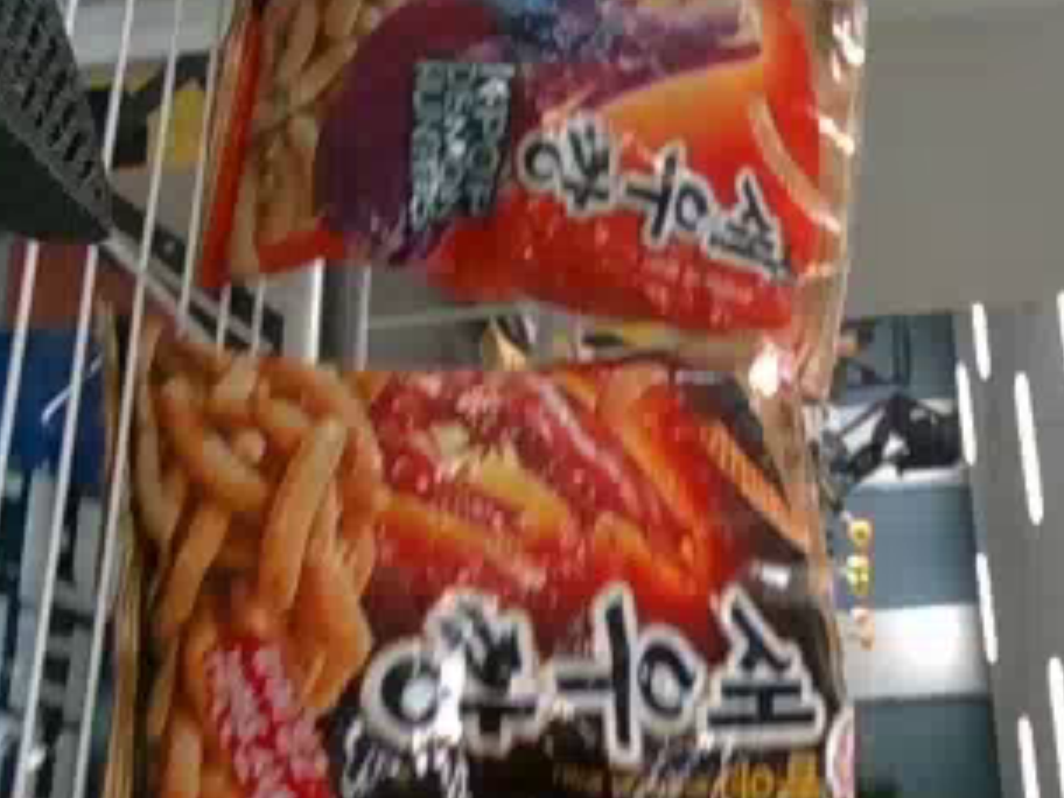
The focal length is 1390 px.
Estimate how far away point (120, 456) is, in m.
0.36
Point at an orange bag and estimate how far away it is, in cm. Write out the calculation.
Pixel: (505, 89)
Edge pixels: (237, 15), (857, 126)
Size in pixels = sqrt((857 - 237)^2 + (126 - 15)^2) = 630 px
Physical size: about 20.2 cm
Depth = focal length * physical size / size in pixels = 1390 * 20.2 / 630 = 44.6 cm
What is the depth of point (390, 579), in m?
0.35
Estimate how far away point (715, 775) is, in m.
0.38
